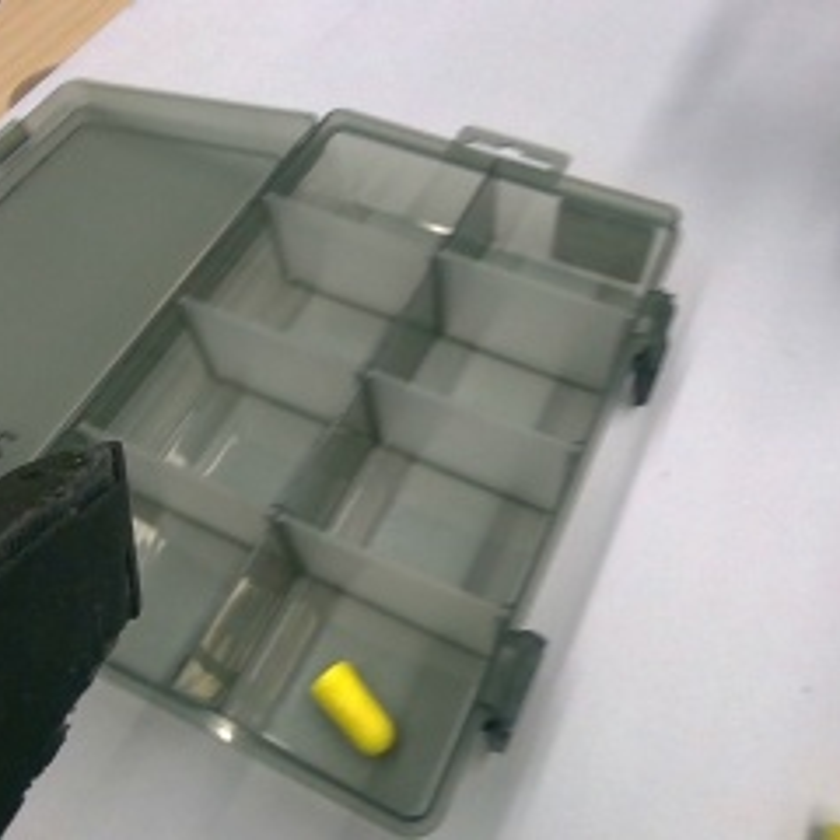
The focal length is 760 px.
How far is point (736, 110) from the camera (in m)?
0.33
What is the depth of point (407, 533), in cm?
23.3
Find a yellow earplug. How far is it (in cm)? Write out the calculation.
Location: (348, 701)
Opposite edges: (326, 674), (387, 750)
Size in the image = √((387 − 326)² + (750 − 674)²) = 97 px
Real size ≈ 2.5 cm
Depth = focal length × real size ÷ size in the image = 760 × 2.5 ÷ 97 = 19.6 cm
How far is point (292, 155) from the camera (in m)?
0.27
